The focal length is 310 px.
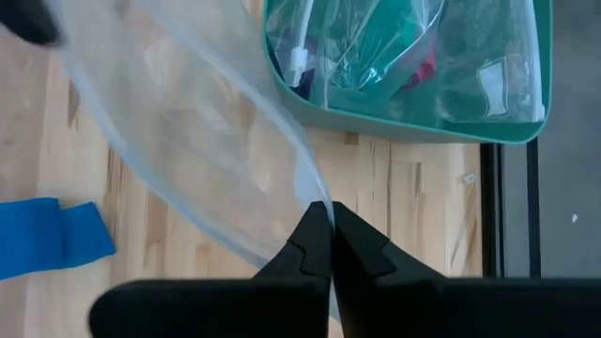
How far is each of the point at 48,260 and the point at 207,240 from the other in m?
0.122

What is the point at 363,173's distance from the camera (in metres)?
0.347

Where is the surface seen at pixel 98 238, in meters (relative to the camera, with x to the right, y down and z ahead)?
(-0.174, 0.061, 0.262)

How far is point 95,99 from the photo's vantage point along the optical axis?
27.7 cm

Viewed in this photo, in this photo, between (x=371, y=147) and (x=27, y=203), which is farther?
(x=371, y=147)

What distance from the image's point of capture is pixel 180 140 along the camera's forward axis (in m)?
0.294

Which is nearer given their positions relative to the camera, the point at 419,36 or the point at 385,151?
the point at 419,36

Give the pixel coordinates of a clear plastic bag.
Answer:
(202,141)

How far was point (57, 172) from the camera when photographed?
0.267 m

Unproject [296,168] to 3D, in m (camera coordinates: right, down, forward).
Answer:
(-0.003, 0.001, 0.315)

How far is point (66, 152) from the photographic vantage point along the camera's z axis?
270 millimetres

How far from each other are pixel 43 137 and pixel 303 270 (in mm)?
309

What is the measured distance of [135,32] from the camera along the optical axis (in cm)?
29.3

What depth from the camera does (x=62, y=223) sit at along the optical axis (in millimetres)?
249

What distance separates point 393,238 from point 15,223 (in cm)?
34.4

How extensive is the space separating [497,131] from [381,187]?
127 mm

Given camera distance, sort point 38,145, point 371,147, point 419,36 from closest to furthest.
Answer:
point 419,36 < point 38,145 < point 371,147

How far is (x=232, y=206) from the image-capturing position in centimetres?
30.3
